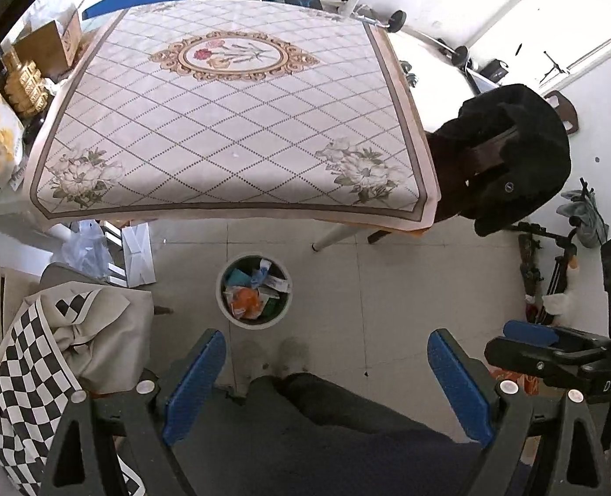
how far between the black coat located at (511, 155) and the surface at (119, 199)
about 117.5 centimeters

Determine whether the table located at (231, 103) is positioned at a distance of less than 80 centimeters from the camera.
yes

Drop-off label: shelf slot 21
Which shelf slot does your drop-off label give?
The label gives shelf slot 21.

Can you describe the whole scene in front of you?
A table with a floral, diamond-patterned cover stands on a tiled floor, with a round bin of rubbish in front of it. A black garment hangs over a chair on the right, and bags and cloth are piled on the left. Gripper jaws with blue pads reach in from the bottom, and someone's legs are visible between them.

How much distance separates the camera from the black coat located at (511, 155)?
about 74.7 centimeters

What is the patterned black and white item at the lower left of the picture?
It is a piece of checkered cloth.

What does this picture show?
It shows an indoor room seen from above, with a cloth-covered table, a small bin on the tiled floor, a chair with a black garment on it, and gripper jaws near the bottom.

